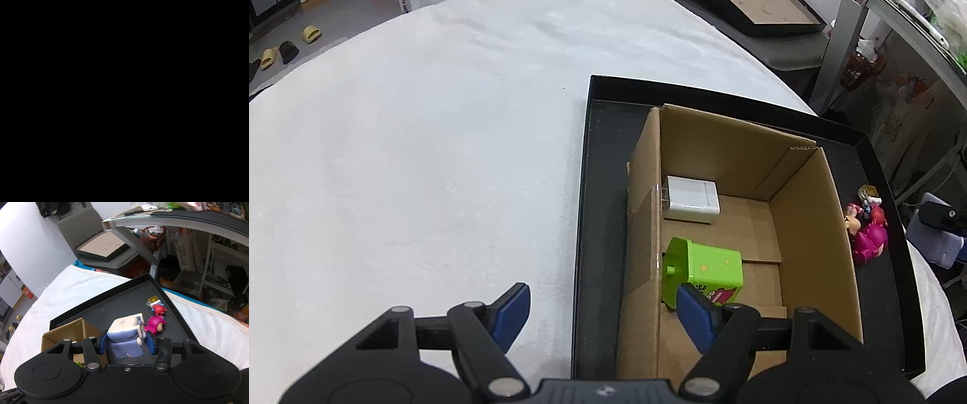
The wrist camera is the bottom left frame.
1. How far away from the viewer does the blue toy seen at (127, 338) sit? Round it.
roughly 11 cm
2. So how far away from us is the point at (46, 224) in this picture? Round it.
roughly 94 cm
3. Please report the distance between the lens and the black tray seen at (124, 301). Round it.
roughly 36 cm
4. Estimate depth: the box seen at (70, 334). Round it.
roughly 27 cm
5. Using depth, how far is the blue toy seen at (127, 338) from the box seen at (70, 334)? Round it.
roughly 22 cm
